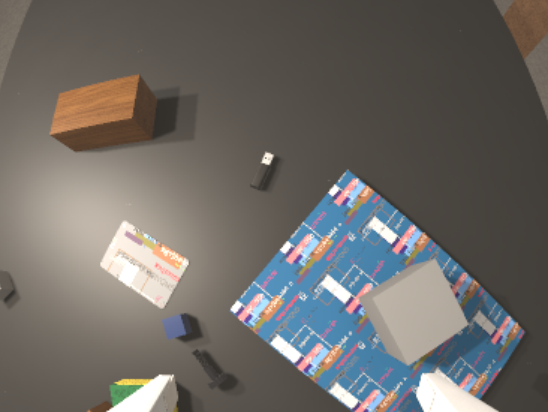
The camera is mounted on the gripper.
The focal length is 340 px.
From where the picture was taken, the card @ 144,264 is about 31.8 cm away.
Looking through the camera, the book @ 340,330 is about 27.8 cm away.
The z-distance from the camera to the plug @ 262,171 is 32.4 cm.
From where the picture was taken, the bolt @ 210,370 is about 27.7 cm away.
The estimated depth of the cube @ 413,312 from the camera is 22.5 cm.
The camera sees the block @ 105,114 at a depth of 30.8 cm.
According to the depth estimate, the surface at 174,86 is 37.0 cm from the camera.
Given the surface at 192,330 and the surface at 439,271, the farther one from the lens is the surface at 192,330.
